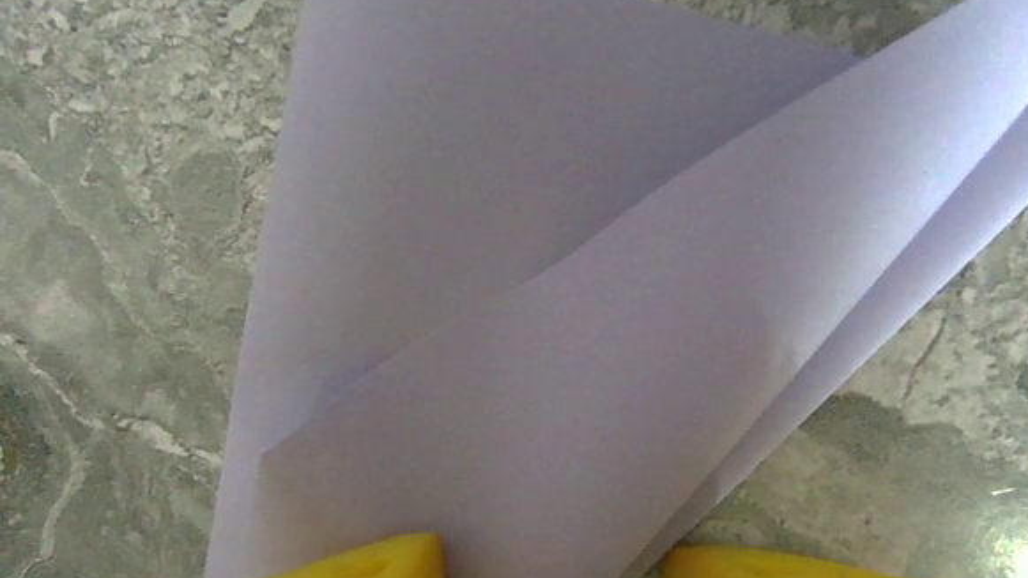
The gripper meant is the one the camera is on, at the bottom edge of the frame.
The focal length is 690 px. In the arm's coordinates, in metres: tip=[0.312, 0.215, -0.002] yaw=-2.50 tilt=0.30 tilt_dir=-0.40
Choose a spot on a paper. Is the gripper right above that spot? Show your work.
Paper: at (591, 230)
Going straight down, the gripper lands at: (576, 562)
Offset right in the image ≈ 0.003 m
Offset up in the image ≈ 0.045 m
Image right, in the arm's axes = (cos(yaw), sin(yaw)) = (cos(-2.50), sin(-2.50)) = (-0.801, -0.598)
Image up, in the arm's axes = (-sin(yaw), cos(yaw)) = (0.598, -0.801)
Move = offset right * image right + offset up * image up = 0.003 * (-0.801, -0.598) + 0.045 * (0.598, -0.801) = (0.025, -0.038) m
New position = tip + move = (0.312, 0.215) + (0.025, -0.038) = (0.337, 0.177) m
Length of the move = sqrt(0.025^2 + (-0.038)^2) = 0.045 m
Lined up (within 0.02 m)? 0.045 >= 0.02, so no
